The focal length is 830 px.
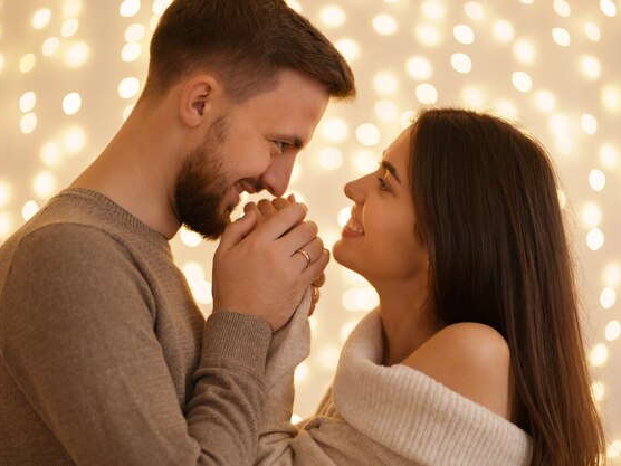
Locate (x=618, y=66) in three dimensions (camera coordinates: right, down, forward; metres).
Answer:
(0.68, -0.37, 1.84)

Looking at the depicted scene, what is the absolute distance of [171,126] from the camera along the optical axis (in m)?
1.23

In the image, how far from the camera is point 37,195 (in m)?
1.59

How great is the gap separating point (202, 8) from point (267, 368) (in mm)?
564

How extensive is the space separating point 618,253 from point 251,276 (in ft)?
3.20

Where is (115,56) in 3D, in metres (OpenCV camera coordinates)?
(-0.37, -0.34, 1.59)

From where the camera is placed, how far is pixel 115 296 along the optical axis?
3.23 feet

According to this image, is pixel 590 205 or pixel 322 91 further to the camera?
pixel 590 205

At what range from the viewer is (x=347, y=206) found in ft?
5.42

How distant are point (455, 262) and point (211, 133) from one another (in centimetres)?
42

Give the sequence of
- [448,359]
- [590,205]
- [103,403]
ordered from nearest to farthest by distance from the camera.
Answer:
[103,403] → [448,359] → [590,205]

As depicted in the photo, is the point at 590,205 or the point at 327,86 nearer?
the point at 327,86

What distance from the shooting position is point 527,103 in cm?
173

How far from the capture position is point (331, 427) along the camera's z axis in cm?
126

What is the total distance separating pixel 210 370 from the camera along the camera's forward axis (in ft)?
3.57

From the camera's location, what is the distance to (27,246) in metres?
1.01

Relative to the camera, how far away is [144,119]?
125 centimetres

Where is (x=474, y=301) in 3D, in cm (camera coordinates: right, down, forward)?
(25, 11, 128)

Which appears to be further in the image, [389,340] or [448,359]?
[389,340]

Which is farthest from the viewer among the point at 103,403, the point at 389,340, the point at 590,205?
the point at 590,205

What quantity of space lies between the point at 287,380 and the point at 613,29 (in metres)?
1.14

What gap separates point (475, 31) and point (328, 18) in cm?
31

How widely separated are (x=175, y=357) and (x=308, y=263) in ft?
0.91
